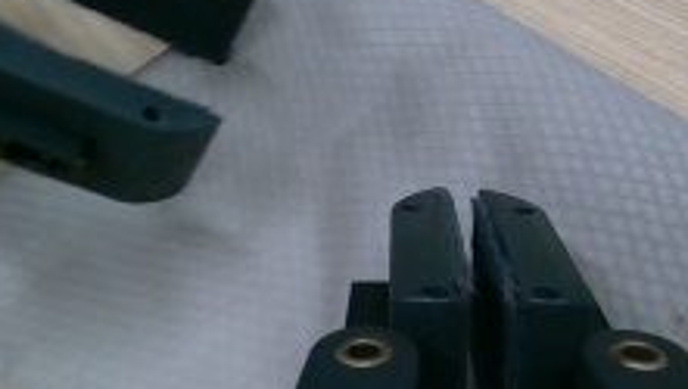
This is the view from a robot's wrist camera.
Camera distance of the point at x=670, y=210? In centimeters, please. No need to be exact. Around 10 centimeters.
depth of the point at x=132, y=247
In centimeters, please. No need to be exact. Close to 14 centimeters.
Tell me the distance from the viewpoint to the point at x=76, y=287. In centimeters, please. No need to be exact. The camera is 14 centimeters from the point at x=76, y=287.
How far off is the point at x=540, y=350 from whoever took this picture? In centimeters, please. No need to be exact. I'd estimate 7 centimeters.
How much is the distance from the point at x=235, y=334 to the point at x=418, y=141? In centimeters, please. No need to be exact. Roughly 5 centimeters in a straight line.
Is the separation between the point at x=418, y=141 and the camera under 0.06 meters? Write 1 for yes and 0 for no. 0
